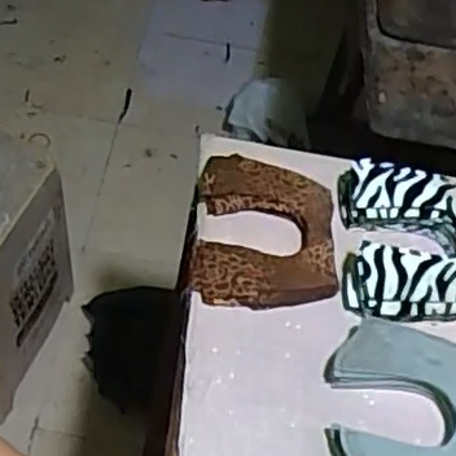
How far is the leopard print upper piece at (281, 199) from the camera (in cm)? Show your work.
Endpoints: (255, 159), (255, 309)
True span ≈ 14.5 cm
Span in pixels = 309 - 159 = 150 px
Focal length ≈ 770 px
Distance from the camera = focal length × true span / span in pixels = 770 × 14.5 / 150 = 74.4 cm
